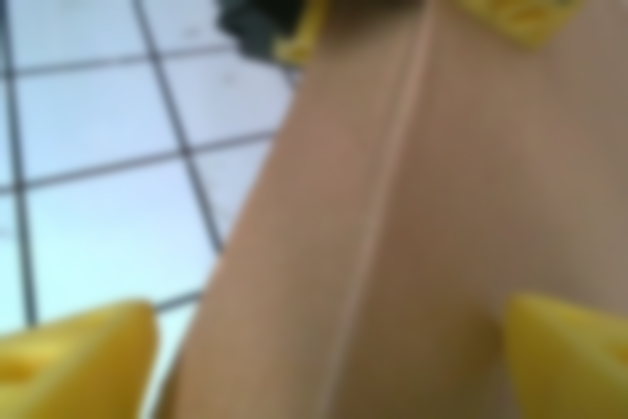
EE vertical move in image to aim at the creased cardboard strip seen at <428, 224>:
Up
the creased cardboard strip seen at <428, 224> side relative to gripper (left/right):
Right
